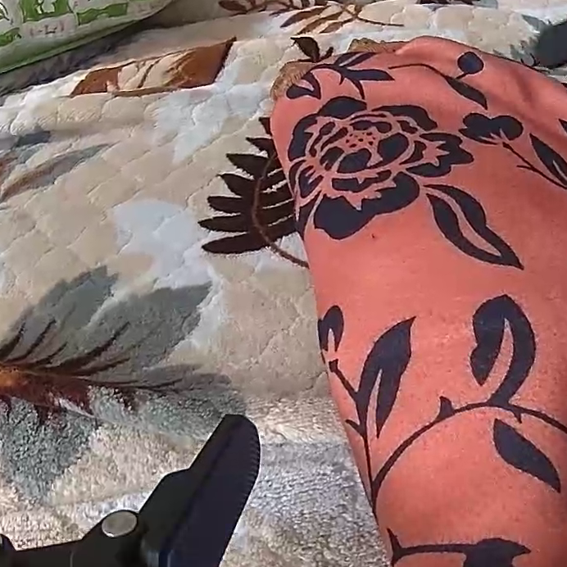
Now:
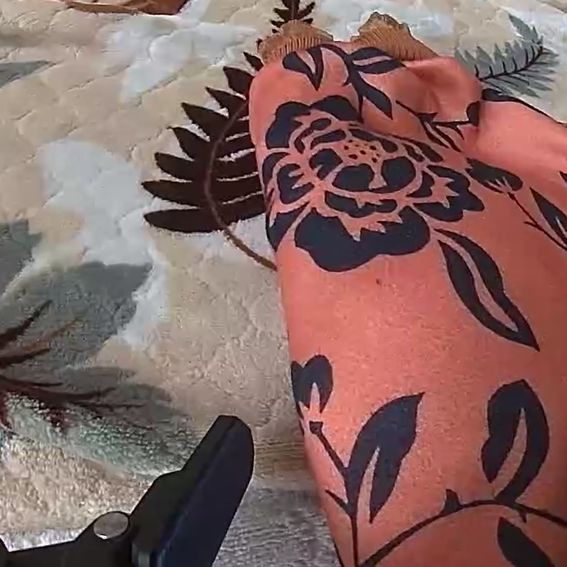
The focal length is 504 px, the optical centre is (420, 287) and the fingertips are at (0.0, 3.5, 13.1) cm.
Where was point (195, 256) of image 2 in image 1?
[248, 270]
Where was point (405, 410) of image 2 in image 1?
[400, 334]
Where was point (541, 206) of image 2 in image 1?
[539, 152]
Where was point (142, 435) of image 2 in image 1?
[198, 405]
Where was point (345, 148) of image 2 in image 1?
[346, 141]
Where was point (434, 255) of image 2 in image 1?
[422, 205]
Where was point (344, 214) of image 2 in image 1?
[348, 192]
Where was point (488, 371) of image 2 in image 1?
[472, 291]
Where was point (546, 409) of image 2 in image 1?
[531, 318]
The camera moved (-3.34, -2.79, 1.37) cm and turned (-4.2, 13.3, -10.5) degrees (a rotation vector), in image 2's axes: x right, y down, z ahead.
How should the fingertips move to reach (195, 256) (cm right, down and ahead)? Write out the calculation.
Same point in image 1: (248, 270)
Lens distortion: too large to triangulate
Estimated depth ≈ 16.8 cm
Right of the camera ≈ -8.1 cm
Down from the camera ≈ -1.1 cm
From the fingertips = (right, down, depth) − fingertips = (-8.1, -1.1, 16.8) − (0.0, 3.5, 13.1) = (-8.1, -4.6, 3.7) cm
Would the fingertips close on that exact spot? no
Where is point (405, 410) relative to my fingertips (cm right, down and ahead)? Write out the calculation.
Same point in image 1: (400, 334)
Lens distortion: small
Without the rotation = (400, 334) rotated by (4.2, -13.3, 10.5) degrees = (275, 282)
Shift in x = 275 − 405 = -130 px
Pixels from centre = 275 − 420 = -145 px
Depth = (focal length × move right − pixels from centre × move ahead) ÷ shift = (504 × (-3.34) − (-145) × 1.37) ÷ (-130) = (-1683.36 − (-198.65)) ÷ (-130) = -1484.71 ÷ (-130) = 11.4 cm
Right of the camera = (x − centre x) × depth ÷ focal length = (405 − 420) × 11.4 ÷ 504 = -0.3 cm
Down from the camera = (y − centre y) × depth ÷ focal length = (410 − 287) × 11.4 ÷ 504 = 2.8 cm
From the fingertips = (right, down, depth) − fingertips = (-0.3, 2.8, 11.4) − (0.0, 3.5, 13.1) = (-0.3, -0.7, -1.7) cm
Would the fingertips close on that exact spot? maybe
